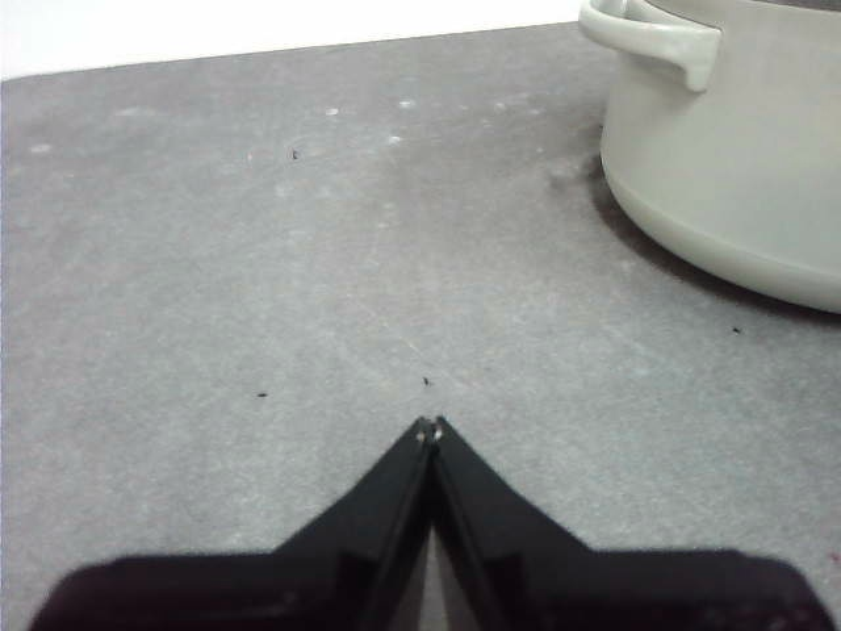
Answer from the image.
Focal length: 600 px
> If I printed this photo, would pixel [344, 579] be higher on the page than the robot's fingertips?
No.
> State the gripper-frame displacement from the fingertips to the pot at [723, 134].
Go 12.2 cm right, 5.5 cm up and 14.5 cm forward.
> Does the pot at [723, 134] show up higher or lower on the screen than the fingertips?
The pot at [723, 134] is higher in the photo.
